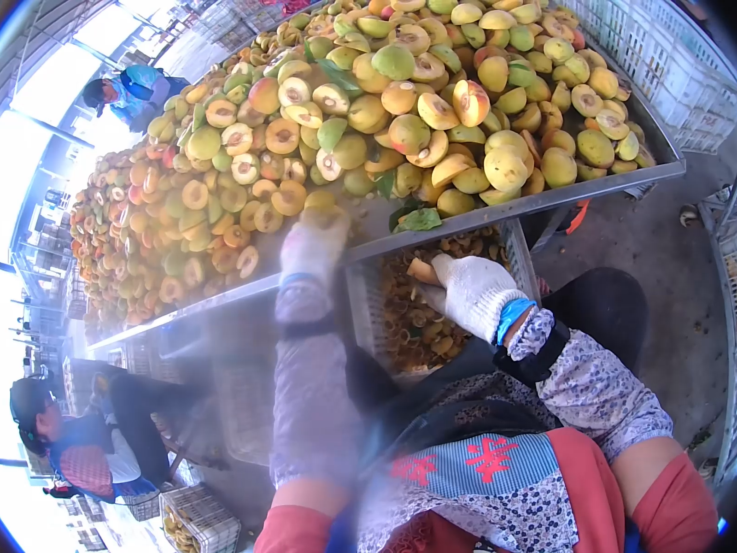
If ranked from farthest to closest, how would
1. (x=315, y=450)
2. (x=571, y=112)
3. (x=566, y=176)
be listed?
(x=571, y=112) > (x=566, y=176) > (x=315, y=450)

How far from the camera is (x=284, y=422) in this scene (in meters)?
0.270

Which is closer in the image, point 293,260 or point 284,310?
point 284,310

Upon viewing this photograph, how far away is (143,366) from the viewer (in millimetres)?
1034

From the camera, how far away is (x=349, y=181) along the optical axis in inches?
17.36

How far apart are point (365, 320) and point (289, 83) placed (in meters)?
0.448

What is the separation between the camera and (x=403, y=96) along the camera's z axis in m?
0.321

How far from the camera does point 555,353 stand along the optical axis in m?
0.235

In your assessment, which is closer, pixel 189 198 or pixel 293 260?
pixel 293 260

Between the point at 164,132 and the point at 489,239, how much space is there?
32.07 inches

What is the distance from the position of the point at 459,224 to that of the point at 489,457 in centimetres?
26.9

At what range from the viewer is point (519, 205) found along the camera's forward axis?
31.5 centimetres

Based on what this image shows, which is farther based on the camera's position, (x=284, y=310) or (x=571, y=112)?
(x=571, y=112)

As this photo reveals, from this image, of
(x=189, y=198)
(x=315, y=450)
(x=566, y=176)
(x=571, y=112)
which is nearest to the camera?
(x=315, y=450)

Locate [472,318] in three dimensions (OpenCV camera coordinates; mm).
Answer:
(111, 44, 285)

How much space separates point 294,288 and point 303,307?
0.078 ft

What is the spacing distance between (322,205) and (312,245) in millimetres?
139

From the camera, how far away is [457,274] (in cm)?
30.1

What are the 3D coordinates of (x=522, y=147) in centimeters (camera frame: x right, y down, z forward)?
(20.3, -17.0, 30.4)

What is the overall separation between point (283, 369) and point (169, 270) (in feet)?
1.324

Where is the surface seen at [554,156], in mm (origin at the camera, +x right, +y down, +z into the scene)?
(246, -160, 291)

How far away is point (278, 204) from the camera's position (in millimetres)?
471

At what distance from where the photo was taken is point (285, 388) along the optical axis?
0.285 m
